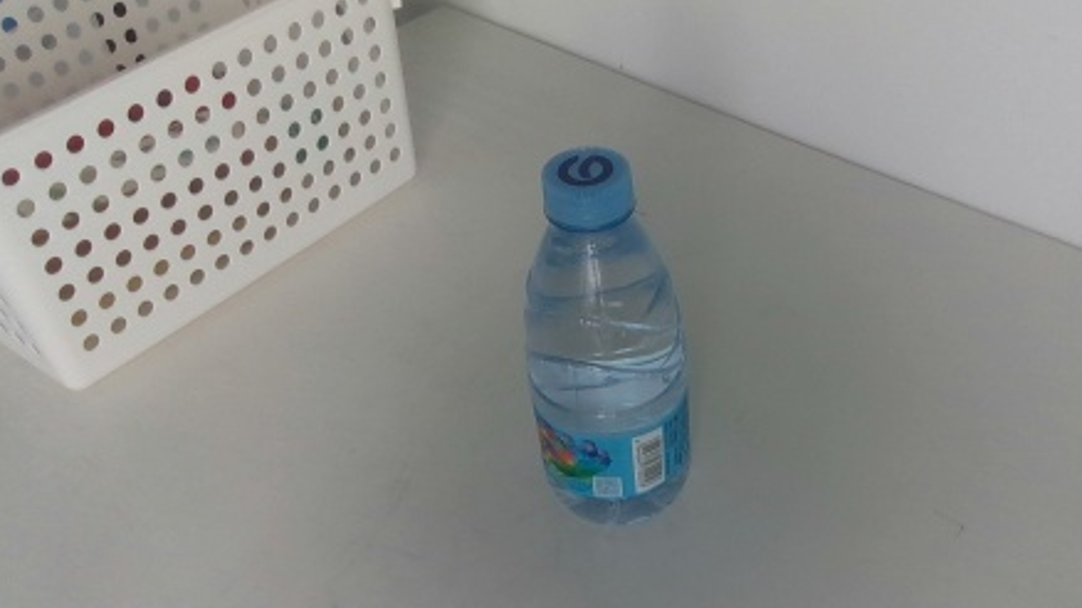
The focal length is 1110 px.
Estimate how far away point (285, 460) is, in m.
0.514
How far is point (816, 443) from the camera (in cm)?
51.2
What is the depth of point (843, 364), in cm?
54.9
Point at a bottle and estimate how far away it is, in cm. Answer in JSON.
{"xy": [601, 347], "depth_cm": 41.2}
